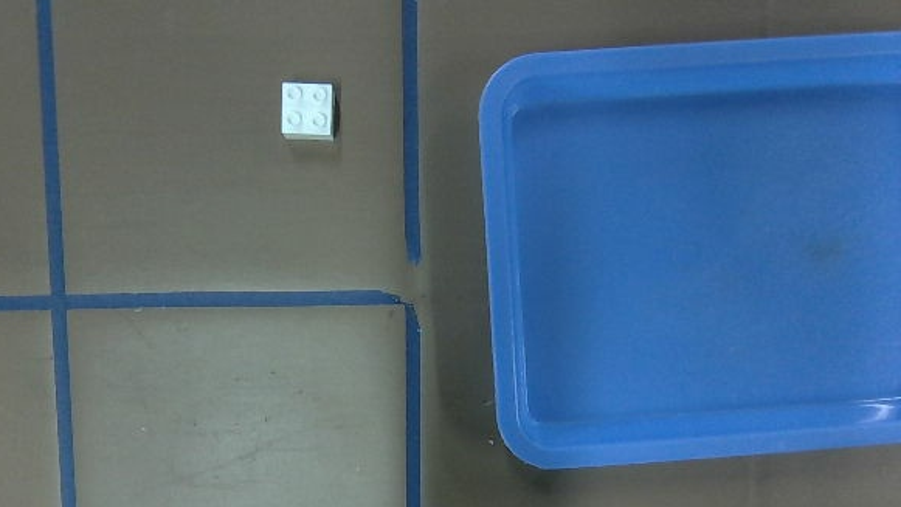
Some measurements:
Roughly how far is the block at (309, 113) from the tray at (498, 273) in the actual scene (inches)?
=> 6.4in
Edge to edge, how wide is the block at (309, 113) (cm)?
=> 3.7cm
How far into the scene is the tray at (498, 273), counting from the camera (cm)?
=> 46.1cm
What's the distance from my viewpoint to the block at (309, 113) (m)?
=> 0.473m
